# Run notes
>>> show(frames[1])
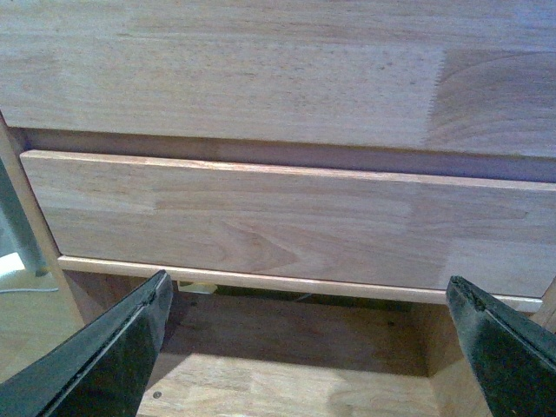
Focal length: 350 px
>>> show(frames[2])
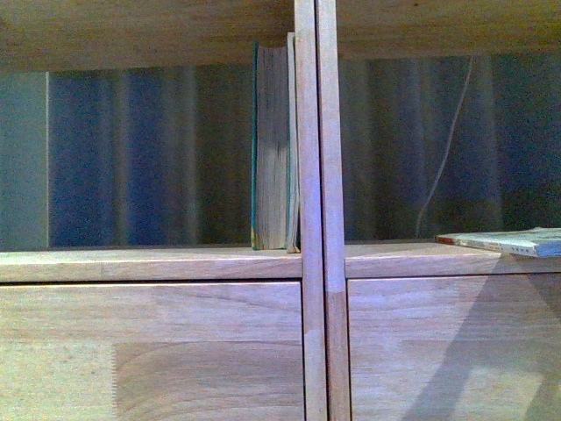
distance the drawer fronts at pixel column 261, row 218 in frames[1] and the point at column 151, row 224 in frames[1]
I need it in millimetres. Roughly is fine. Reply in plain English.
The 3D distance between the drawer fronts at pixel column 261, row 218 in frames[1] and the point at column 151, row 224 in frames[1] comes to 112 mm.

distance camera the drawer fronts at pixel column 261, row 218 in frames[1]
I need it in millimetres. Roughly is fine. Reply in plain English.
The camera is separated from the drawer fronts at pixel column 261, row 218 in frames[1] by 324 mm.

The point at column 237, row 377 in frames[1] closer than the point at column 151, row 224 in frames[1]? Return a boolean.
False

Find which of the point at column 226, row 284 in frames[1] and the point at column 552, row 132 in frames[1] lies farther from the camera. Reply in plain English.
Between the point at column 226, row 284 in frames[1] and the point at column 552, row 132 in frames[1], the one lying at greater depth is the point at column 226, row 284 in frames[1].

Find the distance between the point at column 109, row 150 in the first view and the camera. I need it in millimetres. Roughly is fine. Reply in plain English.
The camera sees the point at column 109, row 150 in the first view at a depth of 311 mm.

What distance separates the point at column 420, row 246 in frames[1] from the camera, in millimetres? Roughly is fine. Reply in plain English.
The point at column 420, row 246 in frames[1] has a depth from the camera of 322 mm.

